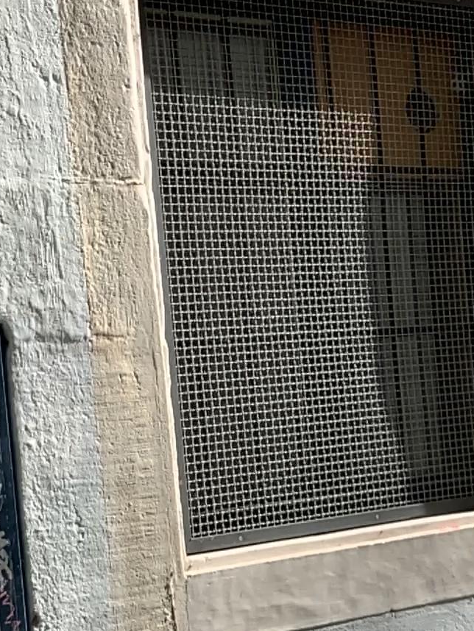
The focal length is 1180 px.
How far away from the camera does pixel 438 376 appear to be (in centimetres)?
294

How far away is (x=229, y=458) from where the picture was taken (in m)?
2.52

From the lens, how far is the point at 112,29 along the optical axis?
2.38m

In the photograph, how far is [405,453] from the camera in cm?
276

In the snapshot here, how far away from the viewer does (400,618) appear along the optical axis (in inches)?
102

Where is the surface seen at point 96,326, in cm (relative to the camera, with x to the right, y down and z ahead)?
(-27, 2, 228)

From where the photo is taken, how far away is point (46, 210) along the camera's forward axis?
7.41 feet

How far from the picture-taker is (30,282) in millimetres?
2223

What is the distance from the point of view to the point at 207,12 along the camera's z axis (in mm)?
2611

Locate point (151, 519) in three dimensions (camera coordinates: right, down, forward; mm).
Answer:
(-168, 402, 2298)

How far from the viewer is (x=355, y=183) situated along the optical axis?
2849 millimetres
